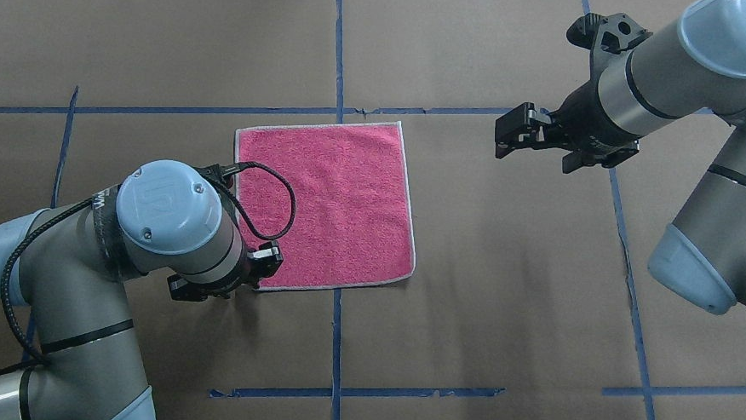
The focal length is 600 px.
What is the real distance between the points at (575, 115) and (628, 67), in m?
0.079
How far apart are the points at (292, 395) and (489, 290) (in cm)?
29.3
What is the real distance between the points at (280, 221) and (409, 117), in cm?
24.7
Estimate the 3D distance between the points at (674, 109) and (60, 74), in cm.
83.6
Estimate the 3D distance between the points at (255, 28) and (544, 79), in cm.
46.1
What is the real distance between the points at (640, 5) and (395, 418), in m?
0.753
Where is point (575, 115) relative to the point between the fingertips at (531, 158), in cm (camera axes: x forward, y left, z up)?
-13.9, -0.1, 3.7
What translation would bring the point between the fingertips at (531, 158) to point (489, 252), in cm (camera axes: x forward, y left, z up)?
9.2, 3.1, -12.7
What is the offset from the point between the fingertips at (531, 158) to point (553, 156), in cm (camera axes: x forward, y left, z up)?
14.6, -7.5, 0.8
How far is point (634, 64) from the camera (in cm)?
51.7
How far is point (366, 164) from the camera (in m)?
0.864
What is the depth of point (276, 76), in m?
0.920
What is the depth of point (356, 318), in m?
0.791
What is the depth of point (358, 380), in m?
0.761
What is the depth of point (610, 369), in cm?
76.6
